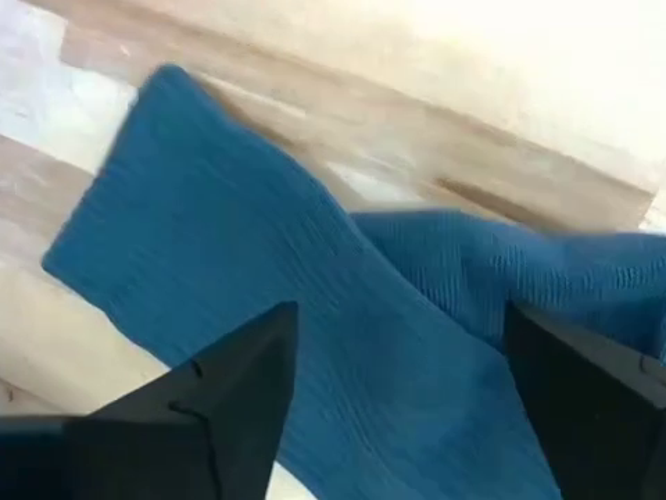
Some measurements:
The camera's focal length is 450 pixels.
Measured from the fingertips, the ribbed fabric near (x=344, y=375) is 1.5 in away.
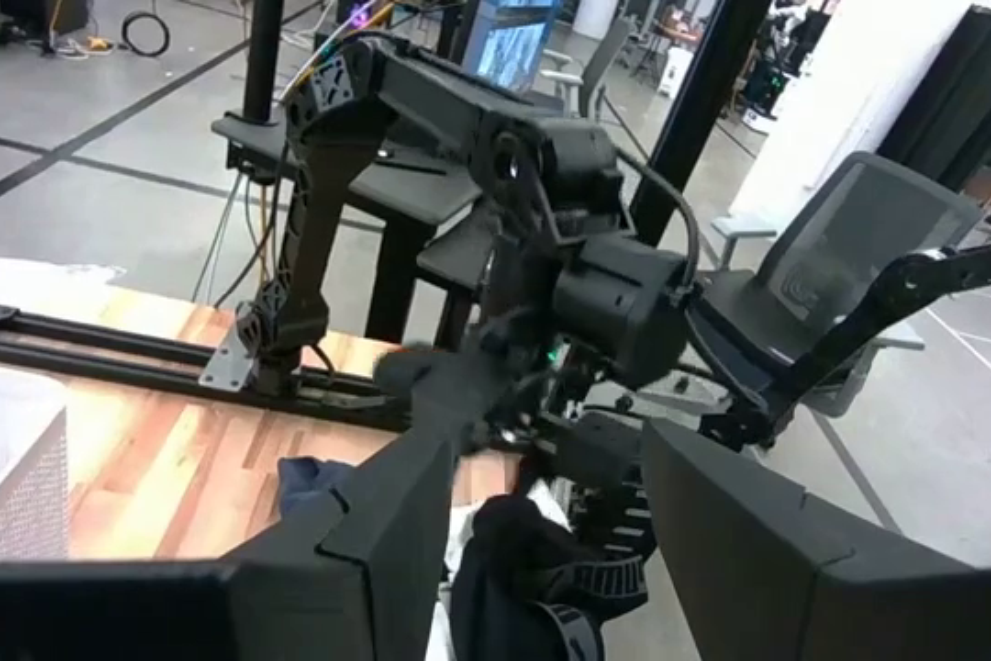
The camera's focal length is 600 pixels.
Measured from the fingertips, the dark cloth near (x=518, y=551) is 15.2 in away.
